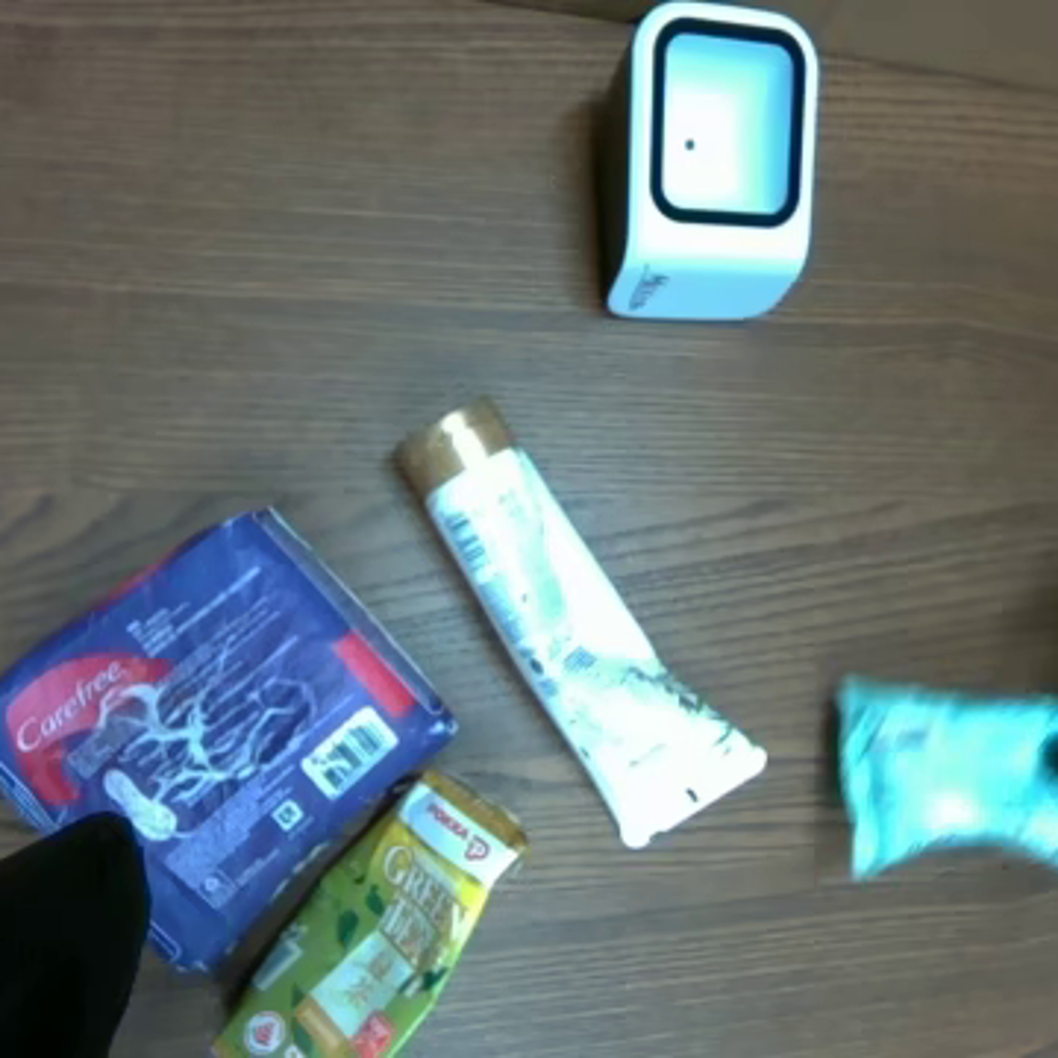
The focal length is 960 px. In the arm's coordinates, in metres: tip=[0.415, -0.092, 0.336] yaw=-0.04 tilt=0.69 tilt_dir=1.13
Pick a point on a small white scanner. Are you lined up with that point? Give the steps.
Small white scanner: pixel (706, 136)
Spot straight below the gripper: (392, 738)
Error right in the picture ≈ 0.119 m
Error up in the picture ≈ 0.261 m
Picture right, in the arm's axes = (cos(yaw), sin(yaw)) = (cos(-0.04), sin(-0.04)) = (0.999, -0.040)
Picture up, in the arm's axes = (-sin(yaw), cos(yaw)) = (0.040, 0.999)
Move = error right × picture right + error up × picture up = 0.119 × (0.999, -0.040) + 0.261 × (0.040, 0.999) = (0.129, 0.256) m
New position = tip + move = (0.415, -0.092) + (0.129, 0.256) = (0.544, 0.164) m
Distance to move = √(0.129² + 0.256²) = 0.287 m
Lined up (within 0.02 m)? 0.287 ≥ 0.02, so no
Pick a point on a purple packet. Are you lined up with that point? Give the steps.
Purple packet: pixel (224, 709)
Spot straight below the gripper: (392, 738)
Error right in the picture ≈ -0.061 m
Error up in the picture ≈ 0.010 m
Picture right, in the arm's axes = (cos(yaw), sin(yaw)) = (cos(-0.04), sin(-0.04)) = (0.999, -0.040)
Picture up, in the arm's axes = (-sin(yaw), cos(yaw)) = (0.040, 0.999)
Move = error right × picture right + error up × picture up = -0.061 × (0.999, -0.040) + 0.010 × (0.040, 0.999) = (-0.061, 0.012) m
New position = tip + move = (0.415, -0.092) + (-0.061, 0.012) = (0.354, -0.080) m
Distance to move = √((-0.061)² + 0.012²) = 0.062 m
Lined up (within 0.02 m)? 0.062 ≥ 0.02, so no
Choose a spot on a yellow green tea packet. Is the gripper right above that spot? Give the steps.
Yellow green tea packet: pixel (368, 950)
Spot straight below the gripper: (392, 738)
Error right in the picture ≈ -0.004 m
Error up in the picture ≈ -0.081 m
Picture right, in the arm's axes = (cos(yaw), sin(yaw)) = (cos(-0.04), sin(-0.04)) = (0.999, -0.040)
Picture up, in the arm's axes = (-sin(yaw), cos(yaw)) = (0.040, 0.999)
Move = error right × picture right + error up × picture up = -0.004 × (0.999, -0.040) + (-0.081) × (0.040, 0.999) = (-0.007, -0.081) m
New position = tip + move = (0.415, -0.092) + (-0.007, -0.081) = (0.408, -0.173) m
Distance to move = √((-0.007)² + (-0.081)²) = 0.081 m
Lined up (within 0.02 m)? 0.081 ≥ 0.02, so no
